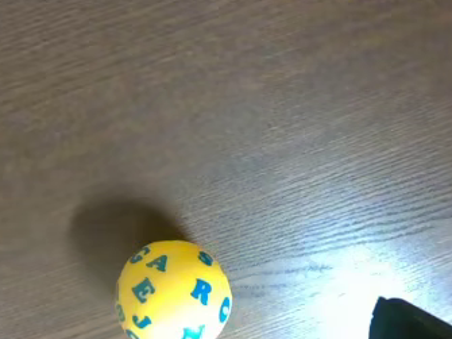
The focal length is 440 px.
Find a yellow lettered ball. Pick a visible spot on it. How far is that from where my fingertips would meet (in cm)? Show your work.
Where the fingertips would meet: pixel (170, 318), depth: about 9.5 cm
Yellow lettered ball: pixel (173, 295), depth: about 22.7 cm
Forward = object depth - fingertip depth = 22.7 - 9.5 = 13.2 cm
Right of the fingertips: about 0.1 cm
Down from the fingertips: about 3.6 cm
Distance = sqrt(forward^2 + right^2 + down^2) = sqrt(13.2^2 + 0.1^2 + 3.6^2) = 13.7 cm
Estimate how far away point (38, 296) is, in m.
0.28
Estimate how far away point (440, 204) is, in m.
0.30
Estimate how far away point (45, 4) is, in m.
0.26
